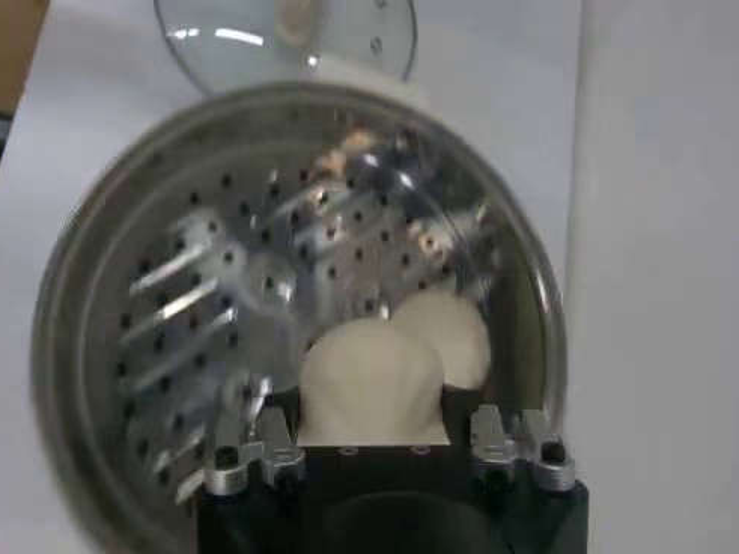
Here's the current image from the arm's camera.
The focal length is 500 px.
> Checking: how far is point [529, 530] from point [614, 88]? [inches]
24.7 inches
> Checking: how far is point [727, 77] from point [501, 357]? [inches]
15.0 inches
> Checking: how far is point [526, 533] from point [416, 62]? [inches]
21.4 inches
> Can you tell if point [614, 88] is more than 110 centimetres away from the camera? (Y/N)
N
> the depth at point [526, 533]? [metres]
0.135 metres
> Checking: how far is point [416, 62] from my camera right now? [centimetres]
57.7 centimetres
